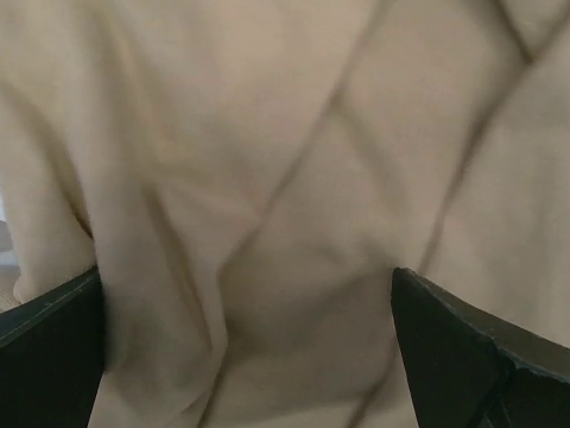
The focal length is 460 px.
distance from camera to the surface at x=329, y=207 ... 14.7 centimetres
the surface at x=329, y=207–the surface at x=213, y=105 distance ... 4.7 centimetres
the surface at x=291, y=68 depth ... 13.5 centimetres
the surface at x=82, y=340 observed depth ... 11.9 centimetres
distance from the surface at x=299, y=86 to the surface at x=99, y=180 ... 6.4 centimetres
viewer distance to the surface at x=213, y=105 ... 13.3 centimetres
